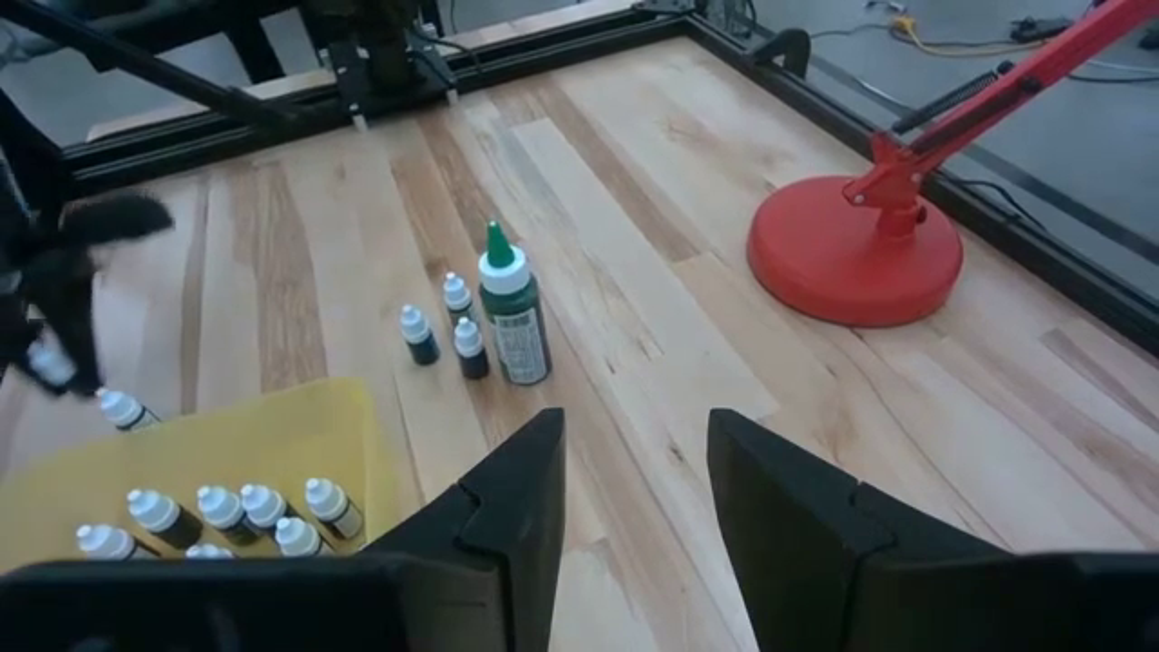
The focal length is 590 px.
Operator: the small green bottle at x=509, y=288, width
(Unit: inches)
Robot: About 1.2 in
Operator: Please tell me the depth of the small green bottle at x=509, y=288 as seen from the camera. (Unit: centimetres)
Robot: About 33.3 cm
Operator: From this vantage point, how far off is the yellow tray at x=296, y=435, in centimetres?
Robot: About 33.5 cm
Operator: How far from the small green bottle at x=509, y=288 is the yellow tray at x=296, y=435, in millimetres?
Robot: About 148 mm
